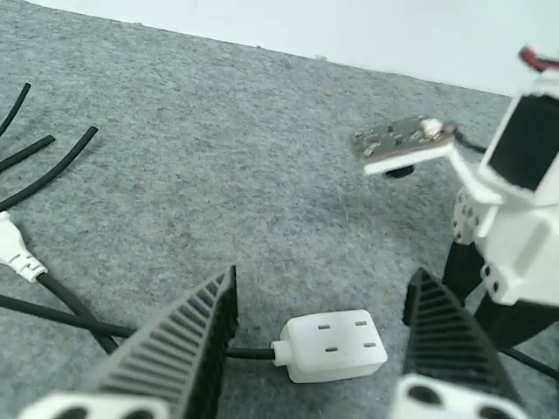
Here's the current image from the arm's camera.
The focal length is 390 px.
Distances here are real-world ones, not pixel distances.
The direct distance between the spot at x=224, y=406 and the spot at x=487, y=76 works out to 50 cm.
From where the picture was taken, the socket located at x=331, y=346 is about 19 cm away.
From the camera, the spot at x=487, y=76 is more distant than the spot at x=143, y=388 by 42 cm.
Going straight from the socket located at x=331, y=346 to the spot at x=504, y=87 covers 48 cm.
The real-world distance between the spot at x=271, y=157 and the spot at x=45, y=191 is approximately 16 cm.
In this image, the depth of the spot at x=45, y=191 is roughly 23 cm.
